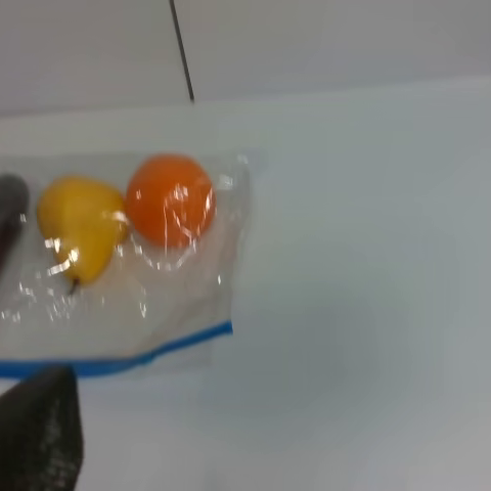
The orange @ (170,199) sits 19.7 inches from the camera.
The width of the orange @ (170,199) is 2.9 inches.
